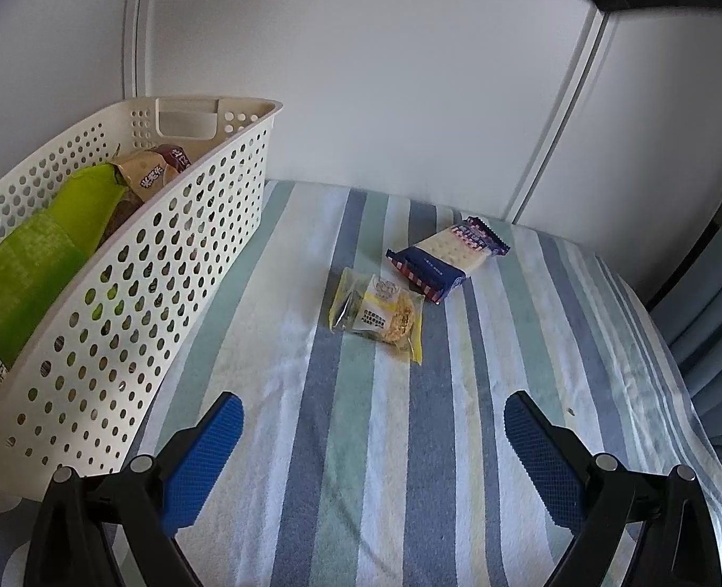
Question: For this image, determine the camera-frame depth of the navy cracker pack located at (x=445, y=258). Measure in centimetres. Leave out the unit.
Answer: 25.1

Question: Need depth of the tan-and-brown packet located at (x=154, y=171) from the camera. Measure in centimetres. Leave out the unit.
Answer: 16.2

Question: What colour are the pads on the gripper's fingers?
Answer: The pads on the gripper's fingers are blue.

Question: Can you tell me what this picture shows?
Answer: A robot gripper faces two small wrapped snacks on a striped cloth, with a hole-patterned plastic basket of packets standing to the left.

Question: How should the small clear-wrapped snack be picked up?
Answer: Gently, without crushing it.

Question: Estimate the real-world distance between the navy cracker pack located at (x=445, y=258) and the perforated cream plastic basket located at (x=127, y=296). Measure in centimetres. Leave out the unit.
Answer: 21.8

